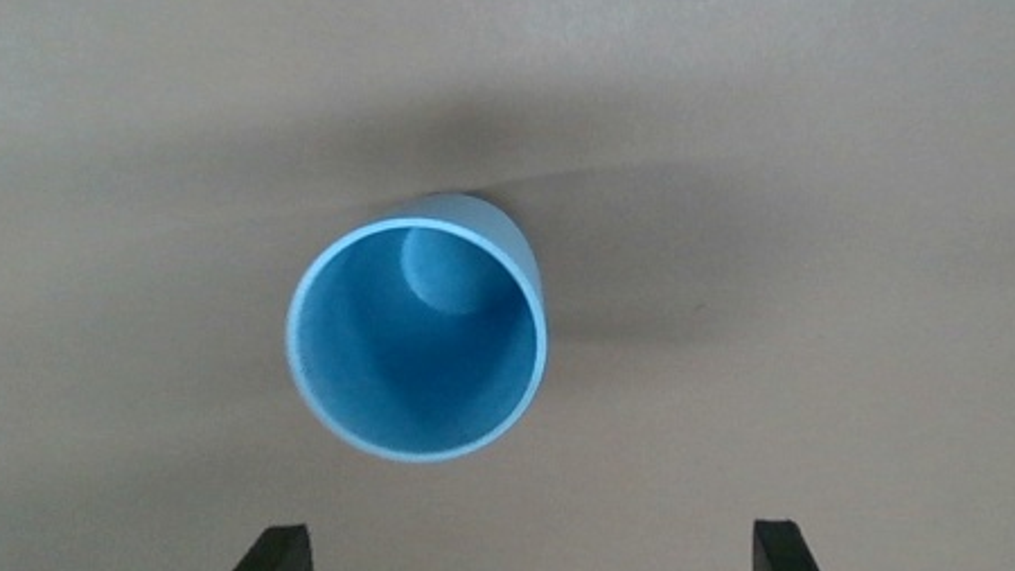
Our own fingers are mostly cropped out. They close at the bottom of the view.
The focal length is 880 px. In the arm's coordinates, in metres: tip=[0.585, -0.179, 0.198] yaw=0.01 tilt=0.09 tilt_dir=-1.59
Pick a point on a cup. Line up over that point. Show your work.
Cup: at (416, 319)
Going straight down, the gripper lands at: (560, 275)
Gap right in the picture ≈ -0.059 m
Gap up in the picture ≈ -0.014 m
Picture right, in the arm's axes = (cos(yaw), sin(yaw)) = (cos(0.01), sin(0.01)) = (1.000, 0.010)
Picture up, in the arm's axes = (-sin(yaw), cos(yaw)) = (-0.010, 1.000)
Move = gap right × picture right + gap up × picture up = -0.059 × (1.000, 0.010) + (-0.014) × (-0.010, 1.000) = (-0.059, -0.015) m
New position = tip + move = (0.585, -0.179) + (-0.059, -0.015) = (0.526, -0.194) m
Distance to move = √((-0.059)² + (-0.015)²) = 0.061 m
Already lined up (within 0.02 m)? 0.061 ≥ 0.02, so no
